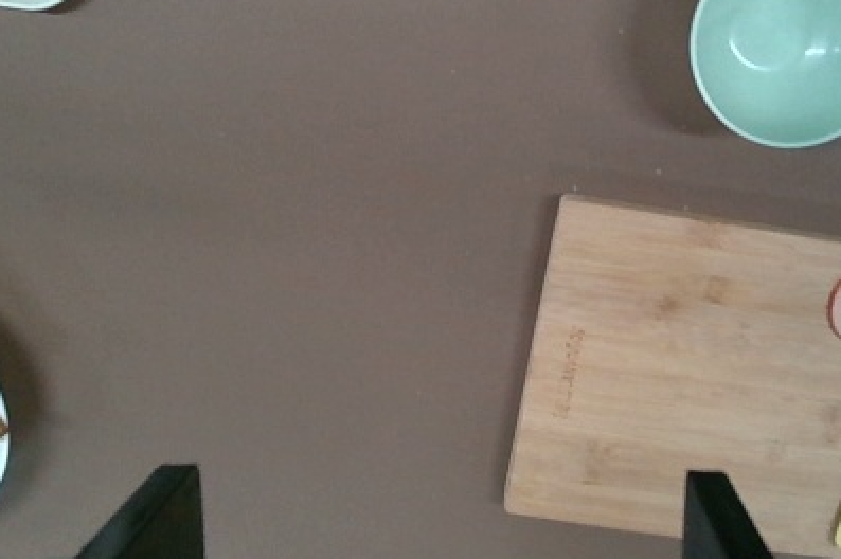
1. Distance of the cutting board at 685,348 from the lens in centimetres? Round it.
roughly 55 centimeters
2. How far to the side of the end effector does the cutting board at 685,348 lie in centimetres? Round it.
right 13 centimeters
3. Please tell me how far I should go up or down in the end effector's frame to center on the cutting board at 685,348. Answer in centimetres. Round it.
down 9 centimeters
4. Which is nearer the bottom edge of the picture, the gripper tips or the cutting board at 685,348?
the gripper tips
